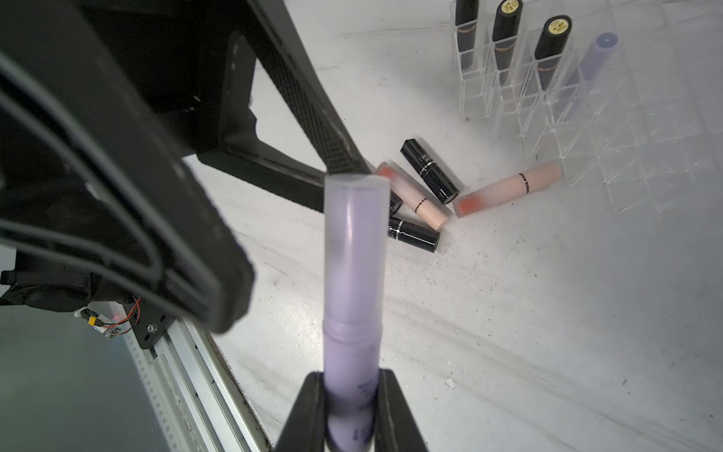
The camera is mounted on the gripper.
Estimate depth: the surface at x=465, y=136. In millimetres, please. 305mm
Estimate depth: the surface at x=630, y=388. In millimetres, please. 224mm
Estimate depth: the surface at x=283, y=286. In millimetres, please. 334mm
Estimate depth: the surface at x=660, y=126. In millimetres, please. 256mm
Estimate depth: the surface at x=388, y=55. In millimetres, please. 359mm
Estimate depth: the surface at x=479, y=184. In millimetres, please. 290mm
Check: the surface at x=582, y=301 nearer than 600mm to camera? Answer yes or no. Yes
